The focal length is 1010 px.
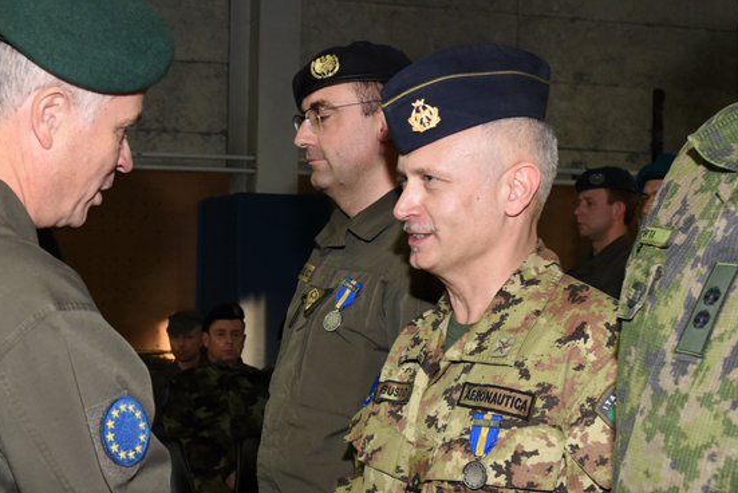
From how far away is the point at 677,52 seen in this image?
8526 mm

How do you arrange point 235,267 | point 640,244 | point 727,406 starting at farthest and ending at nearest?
point 235,267
point 640,244
point 727,406

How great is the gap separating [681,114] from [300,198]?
3.52 m

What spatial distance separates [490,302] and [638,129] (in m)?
6.98

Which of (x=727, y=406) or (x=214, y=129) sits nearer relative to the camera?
(x=727, y=406)

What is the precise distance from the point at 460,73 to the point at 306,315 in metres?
0.91

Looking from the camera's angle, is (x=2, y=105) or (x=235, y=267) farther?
(x=235, y=267)

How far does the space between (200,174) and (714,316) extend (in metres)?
6.72

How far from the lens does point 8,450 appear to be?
1.23 metres

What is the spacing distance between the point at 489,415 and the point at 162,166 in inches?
244

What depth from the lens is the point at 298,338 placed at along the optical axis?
255 cm

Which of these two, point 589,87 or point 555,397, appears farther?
point 589,87

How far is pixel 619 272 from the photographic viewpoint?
4366 mm

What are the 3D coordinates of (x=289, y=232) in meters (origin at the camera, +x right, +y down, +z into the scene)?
(-0.55, -0.10, 7.01)

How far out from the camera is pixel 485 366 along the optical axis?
1.71 meters

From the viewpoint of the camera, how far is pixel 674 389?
3.78 feet

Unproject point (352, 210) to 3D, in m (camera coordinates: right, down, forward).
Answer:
(-0.04, -0.09, 2.68)

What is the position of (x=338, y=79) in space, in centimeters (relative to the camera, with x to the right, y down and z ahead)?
(-8, -45, 272)

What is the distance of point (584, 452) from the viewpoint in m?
1.58

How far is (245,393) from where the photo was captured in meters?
4.59

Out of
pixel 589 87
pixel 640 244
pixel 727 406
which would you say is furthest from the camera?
pixel 589 87

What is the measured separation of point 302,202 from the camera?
705 cm

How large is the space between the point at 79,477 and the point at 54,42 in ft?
1.91
